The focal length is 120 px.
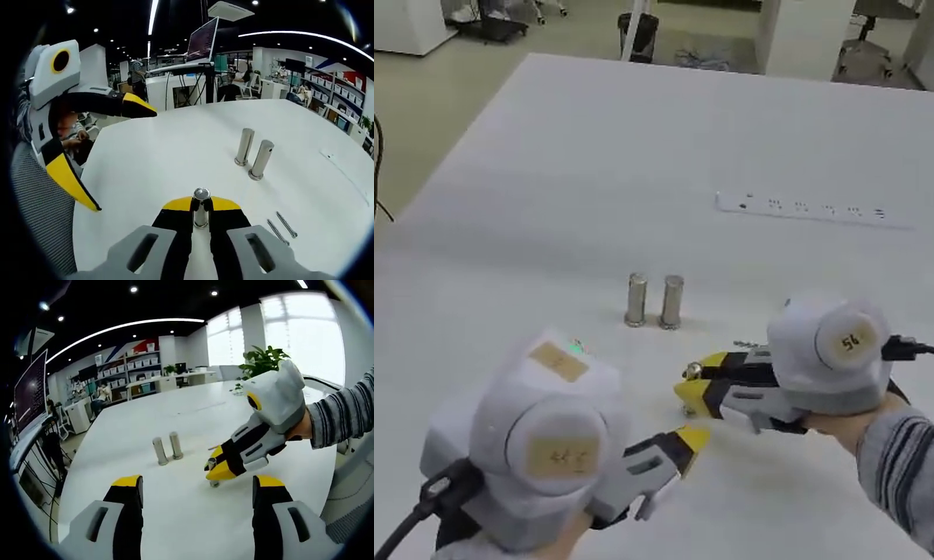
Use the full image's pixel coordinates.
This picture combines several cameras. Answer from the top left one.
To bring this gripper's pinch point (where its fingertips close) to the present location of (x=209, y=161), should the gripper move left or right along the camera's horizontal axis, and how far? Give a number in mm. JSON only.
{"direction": "right", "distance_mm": 23}

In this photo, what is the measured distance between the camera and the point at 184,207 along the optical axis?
0.288 ft

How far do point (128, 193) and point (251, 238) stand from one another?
175mm

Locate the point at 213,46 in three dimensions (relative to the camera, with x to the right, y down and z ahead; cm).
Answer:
(7.8, -40.0, 38.9)

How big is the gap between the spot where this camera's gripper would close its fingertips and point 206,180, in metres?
0.06

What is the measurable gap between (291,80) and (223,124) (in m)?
3.64

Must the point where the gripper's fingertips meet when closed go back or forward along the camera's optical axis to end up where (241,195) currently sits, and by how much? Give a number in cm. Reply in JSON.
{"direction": "forward", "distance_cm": 3.1}

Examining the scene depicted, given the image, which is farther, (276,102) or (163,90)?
(163,90)

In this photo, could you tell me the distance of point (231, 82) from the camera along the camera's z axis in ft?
6.82

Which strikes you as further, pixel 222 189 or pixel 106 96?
pixel 222 189

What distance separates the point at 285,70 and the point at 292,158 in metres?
4.25

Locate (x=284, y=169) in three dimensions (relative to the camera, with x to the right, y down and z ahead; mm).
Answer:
(172, 52, 186)

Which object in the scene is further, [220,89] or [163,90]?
[220,89]

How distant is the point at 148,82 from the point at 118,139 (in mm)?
1841

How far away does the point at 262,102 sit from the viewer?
577 millimetres

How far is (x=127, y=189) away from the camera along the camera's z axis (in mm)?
165

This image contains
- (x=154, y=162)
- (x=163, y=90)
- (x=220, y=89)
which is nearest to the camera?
(x=154, y=162)

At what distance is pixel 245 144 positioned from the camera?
0.616ft

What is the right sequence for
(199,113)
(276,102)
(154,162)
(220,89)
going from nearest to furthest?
(154,162) < (199,113) < (276,102) < (220,89)

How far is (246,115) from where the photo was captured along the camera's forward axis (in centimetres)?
40.9

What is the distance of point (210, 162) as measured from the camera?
8.63 inches

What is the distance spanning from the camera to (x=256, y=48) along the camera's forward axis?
11.587 ft

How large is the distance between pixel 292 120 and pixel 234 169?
0.42 meters

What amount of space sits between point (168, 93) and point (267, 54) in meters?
4.63

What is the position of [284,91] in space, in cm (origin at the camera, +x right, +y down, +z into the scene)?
(254.4, -144.3, 260.5)

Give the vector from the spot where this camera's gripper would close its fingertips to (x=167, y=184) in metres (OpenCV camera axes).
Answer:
(-0.045, 0.001, 0.053)

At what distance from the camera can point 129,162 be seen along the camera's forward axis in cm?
21.7
